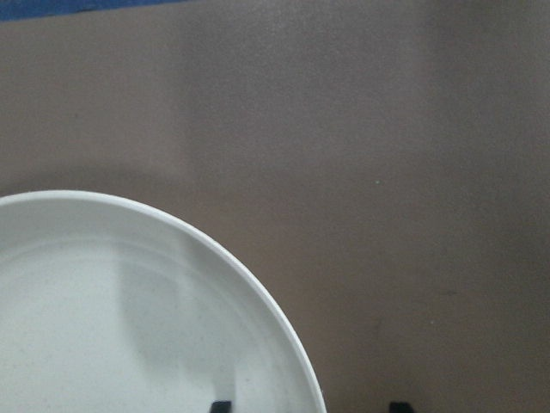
Q: From the camera, how far is point (520, 107), in cm? Number only.
A: 16.6
Q: I want to know how far point (419, 237) is from the camera. Report lengths in cm. Number only.
A: 16.8
Q: What depth would a depth sensor at the camera report for point (291, 194), in cm? Number only.
A: 17.1
Q: Depth to point (106, 309), please. Report lengths in cm. Number only.
A: 17.4
Q: What's the camera depth reading for point (122, 89), in cm? Number only.
A: 17.6
Q: How far is point (43, 28) from where the picture was taken, in cm? Number only.
A: 17.9
Q: Between point (106, 309) and point (419, 237), what's the distance, in cm? Number only.
A: 13.9
Q: Measure point (291, 194) to point (43, 28), straight line. Report lengths in cm. Number only.
A: 13.5
